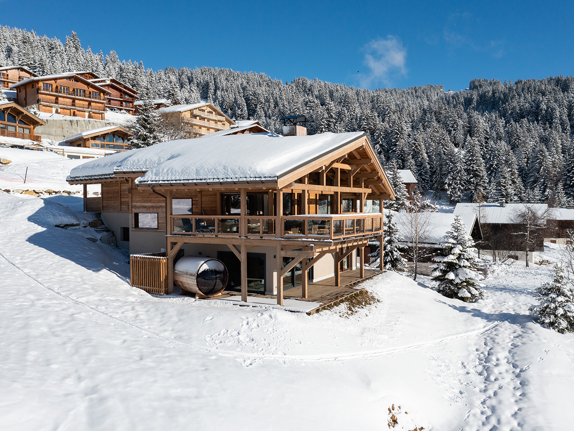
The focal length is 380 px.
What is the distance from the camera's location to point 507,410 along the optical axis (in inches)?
405

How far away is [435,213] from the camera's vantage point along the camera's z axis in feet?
120

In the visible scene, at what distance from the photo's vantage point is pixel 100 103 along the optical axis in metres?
63.3

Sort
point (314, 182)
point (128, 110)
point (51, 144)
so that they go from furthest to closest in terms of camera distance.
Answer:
point (128, 110), point (51, 144), point (314, 182)

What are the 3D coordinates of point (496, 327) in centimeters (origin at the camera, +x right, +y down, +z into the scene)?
(899, 481, 1612)

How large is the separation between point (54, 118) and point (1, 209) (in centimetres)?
4078

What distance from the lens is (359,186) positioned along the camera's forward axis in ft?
70.3

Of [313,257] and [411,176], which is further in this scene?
[411,176]

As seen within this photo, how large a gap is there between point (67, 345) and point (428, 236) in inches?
1103

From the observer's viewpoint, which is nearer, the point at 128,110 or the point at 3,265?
the point at 3,265

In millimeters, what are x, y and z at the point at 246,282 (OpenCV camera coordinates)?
(-1556, 2605, 14836)

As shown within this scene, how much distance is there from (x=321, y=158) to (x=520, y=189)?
64992 millimetres

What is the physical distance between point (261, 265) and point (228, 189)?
357 centimetres

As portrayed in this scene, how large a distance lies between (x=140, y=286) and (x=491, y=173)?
252 ft

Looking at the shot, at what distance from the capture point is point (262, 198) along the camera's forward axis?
55.7 feet

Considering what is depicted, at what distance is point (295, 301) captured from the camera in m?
14.9

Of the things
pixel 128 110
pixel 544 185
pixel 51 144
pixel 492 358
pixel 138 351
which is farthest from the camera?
pixel 128 110

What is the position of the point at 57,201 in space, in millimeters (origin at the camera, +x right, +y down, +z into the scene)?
(-15243, -899, 25873)

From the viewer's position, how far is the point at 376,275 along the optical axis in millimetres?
20439

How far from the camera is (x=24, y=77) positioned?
76114 mm

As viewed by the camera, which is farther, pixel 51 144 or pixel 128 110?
pixel 128 110

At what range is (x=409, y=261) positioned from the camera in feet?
106

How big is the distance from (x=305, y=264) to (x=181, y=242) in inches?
206
